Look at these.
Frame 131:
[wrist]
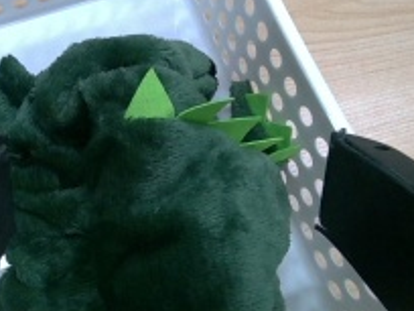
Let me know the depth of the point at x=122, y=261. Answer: 148 millimeters
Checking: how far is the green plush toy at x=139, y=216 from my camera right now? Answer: 144 millimeters
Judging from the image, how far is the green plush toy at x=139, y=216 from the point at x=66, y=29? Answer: 152 millimeters
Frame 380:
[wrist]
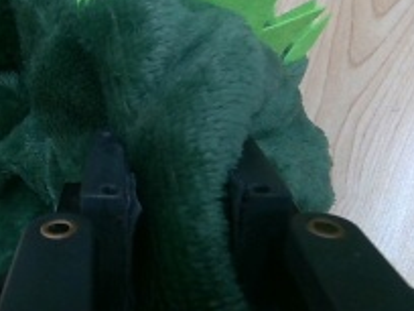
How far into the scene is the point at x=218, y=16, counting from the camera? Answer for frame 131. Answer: 234 millimeters
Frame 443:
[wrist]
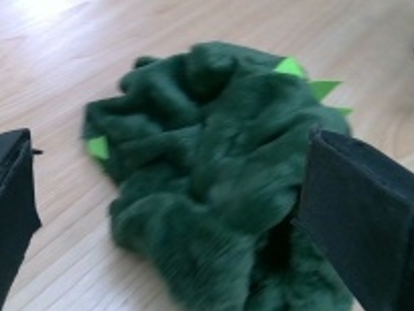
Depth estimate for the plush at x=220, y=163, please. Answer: 233 millimeters
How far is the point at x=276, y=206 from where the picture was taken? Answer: 205 millimeters
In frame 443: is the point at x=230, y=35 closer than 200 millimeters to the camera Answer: No
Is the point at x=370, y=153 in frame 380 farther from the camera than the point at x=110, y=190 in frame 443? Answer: No
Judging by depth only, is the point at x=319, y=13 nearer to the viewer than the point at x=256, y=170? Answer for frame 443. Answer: No
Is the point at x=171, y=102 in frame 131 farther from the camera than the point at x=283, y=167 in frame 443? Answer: No
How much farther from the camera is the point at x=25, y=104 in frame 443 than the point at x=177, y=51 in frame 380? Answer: 219 millimeters
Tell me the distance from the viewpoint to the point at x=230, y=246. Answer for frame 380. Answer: 80 millimeters
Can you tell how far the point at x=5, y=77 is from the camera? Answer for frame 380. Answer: 124 millimeters
